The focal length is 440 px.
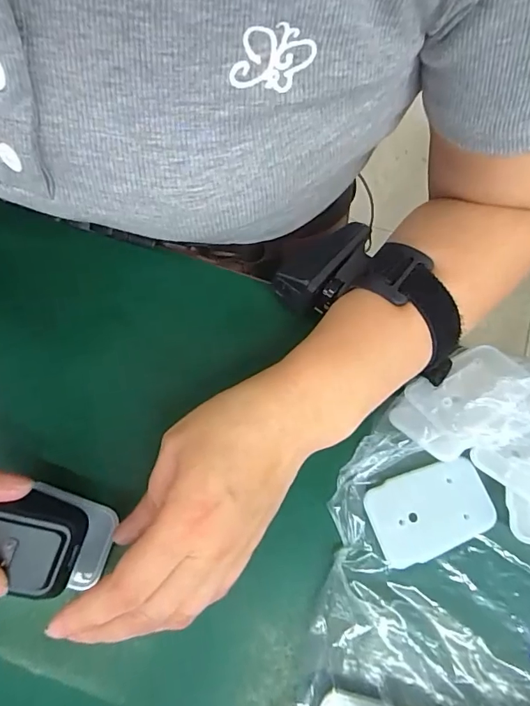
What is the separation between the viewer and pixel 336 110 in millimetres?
181

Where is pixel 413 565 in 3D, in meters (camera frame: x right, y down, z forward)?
(0.081, 0.116, 0.241)

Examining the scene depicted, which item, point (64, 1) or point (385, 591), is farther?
point (385, 591)

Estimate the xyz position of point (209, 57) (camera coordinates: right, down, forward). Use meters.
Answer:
(-0.018, -0.098, 0.147)

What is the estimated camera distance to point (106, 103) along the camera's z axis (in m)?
0.159

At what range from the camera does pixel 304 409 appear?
0.687 feet

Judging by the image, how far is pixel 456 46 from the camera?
16.8 centimetres

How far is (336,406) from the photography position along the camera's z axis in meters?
0.216

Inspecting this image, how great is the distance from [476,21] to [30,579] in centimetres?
27.9

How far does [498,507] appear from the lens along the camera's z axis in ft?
0.809

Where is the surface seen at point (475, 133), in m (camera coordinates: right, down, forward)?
(0.095, -0.099, 0.199)

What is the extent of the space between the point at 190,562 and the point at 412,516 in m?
0.127

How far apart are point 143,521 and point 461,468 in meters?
0.177

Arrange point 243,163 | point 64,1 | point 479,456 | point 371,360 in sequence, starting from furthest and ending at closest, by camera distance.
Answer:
point 479,456 → point 371,360 → point 243,163 → point 64,1

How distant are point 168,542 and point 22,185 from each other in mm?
164

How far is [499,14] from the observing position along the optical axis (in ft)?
0.502

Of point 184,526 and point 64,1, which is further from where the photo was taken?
point 184,526

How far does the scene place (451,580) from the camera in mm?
244

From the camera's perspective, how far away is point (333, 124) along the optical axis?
0.187m

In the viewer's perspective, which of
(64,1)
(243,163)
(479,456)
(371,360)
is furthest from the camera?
(479,456)

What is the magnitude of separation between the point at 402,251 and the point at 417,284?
0.073ft

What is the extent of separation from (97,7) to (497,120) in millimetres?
160
